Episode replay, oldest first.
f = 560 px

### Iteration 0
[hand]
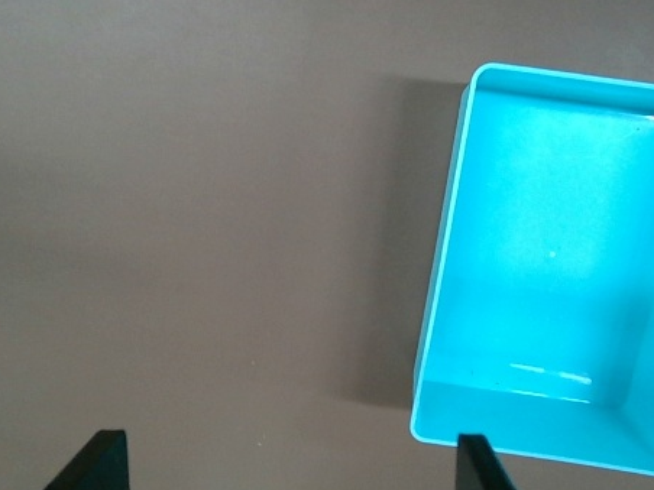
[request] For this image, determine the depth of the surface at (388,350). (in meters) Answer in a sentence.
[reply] The camera is separated from the surface at (388,350) by 0.580 m.
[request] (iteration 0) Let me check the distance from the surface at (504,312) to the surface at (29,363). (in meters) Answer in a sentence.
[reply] Between the surface at (504,312) and the surface at (29,363), the distance is 0.512 m.

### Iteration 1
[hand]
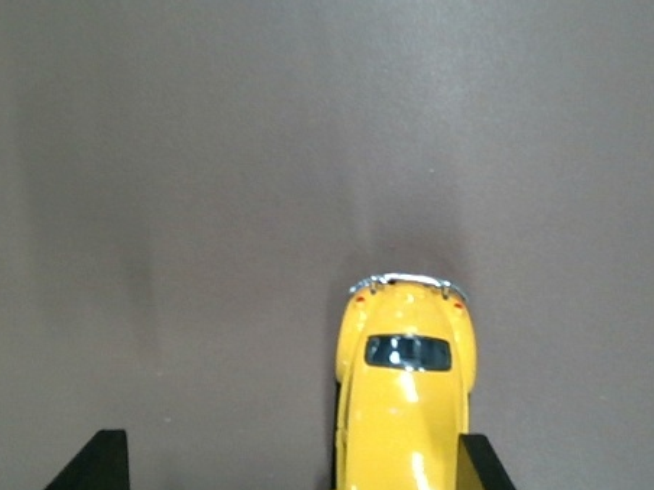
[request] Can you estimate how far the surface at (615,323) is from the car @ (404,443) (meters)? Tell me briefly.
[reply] Straight-line distance, the car @ (404,443) to the surface at (615,323): 0.088 m.
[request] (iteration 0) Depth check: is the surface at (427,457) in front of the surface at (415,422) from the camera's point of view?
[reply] no
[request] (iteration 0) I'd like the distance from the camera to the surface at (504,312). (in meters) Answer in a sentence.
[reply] As far as I can tell, the surface at (504,312) is 0.560 m from the camera.
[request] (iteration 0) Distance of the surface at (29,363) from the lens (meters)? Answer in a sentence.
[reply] The surface at (29,363) is at a depth of 0.616 m.
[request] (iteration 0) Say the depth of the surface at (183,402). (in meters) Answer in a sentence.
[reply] The distance between the lens and the surface at (183,402) is 0.613 m.
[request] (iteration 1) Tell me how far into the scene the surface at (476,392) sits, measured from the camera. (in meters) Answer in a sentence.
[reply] The distance from the camera to the surface at (476,392) is 0.200 m.
